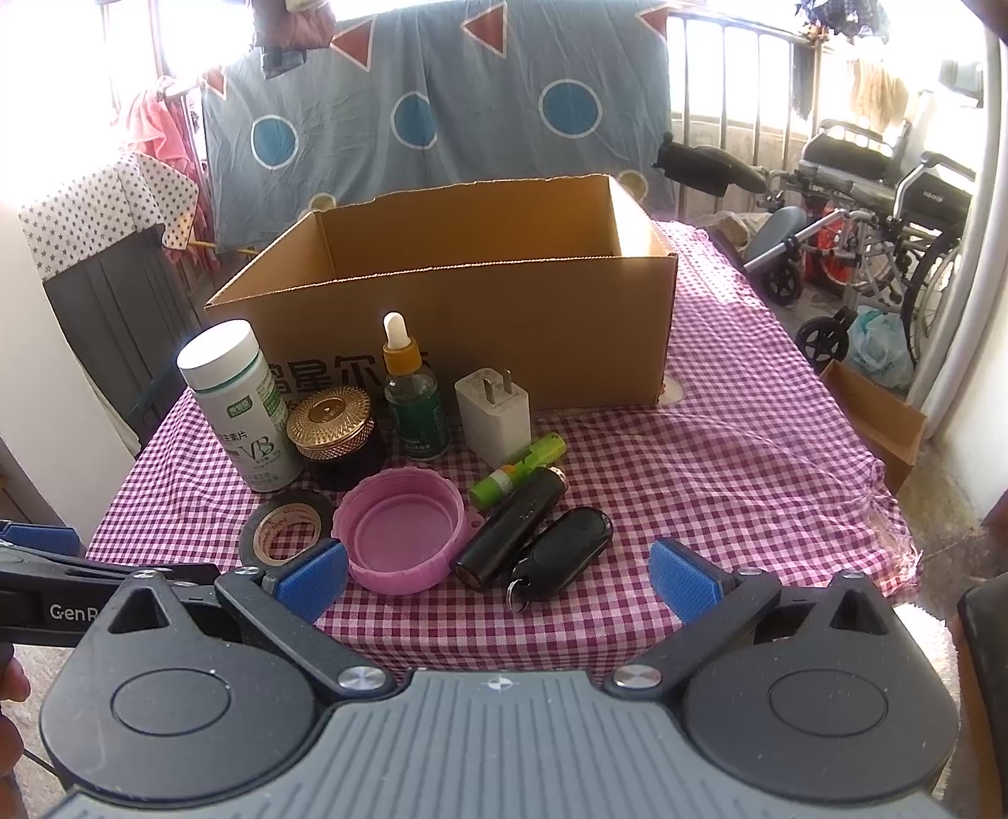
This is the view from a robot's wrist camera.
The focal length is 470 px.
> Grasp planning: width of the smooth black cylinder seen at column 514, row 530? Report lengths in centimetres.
2.3 centimetres
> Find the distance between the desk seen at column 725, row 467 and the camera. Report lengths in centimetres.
25.4 centimetres
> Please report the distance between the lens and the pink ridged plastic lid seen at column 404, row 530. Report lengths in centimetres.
24.0 centimetres
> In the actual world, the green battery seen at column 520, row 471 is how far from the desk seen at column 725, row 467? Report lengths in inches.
4.8 inches
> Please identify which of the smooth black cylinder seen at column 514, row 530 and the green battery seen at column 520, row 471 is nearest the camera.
the smooth black cylinder
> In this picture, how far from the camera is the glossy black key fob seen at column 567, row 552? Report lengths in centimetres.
21.2 centimetres
